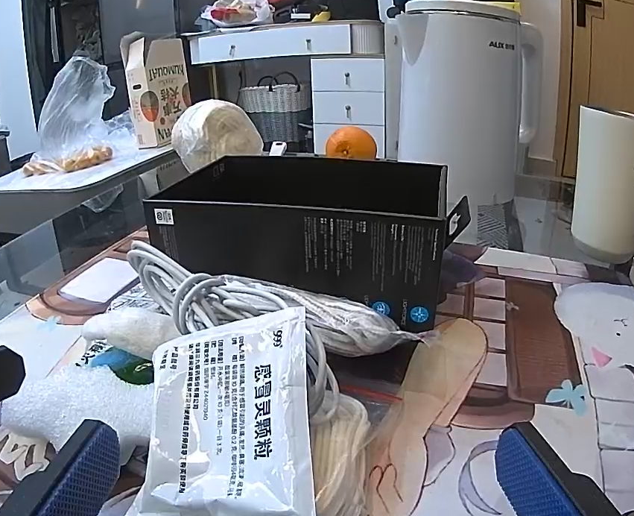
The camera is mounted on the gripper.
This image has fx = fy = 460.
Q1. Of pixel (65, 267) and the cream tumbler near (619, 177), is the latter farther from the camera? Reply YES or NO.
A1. NO

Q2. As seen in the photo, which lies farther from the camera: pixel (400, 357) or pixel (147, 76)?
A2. pixel (147, 76)

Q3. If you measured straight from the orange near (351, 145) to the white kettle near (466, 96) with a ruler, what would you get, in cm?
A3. 15.9cm

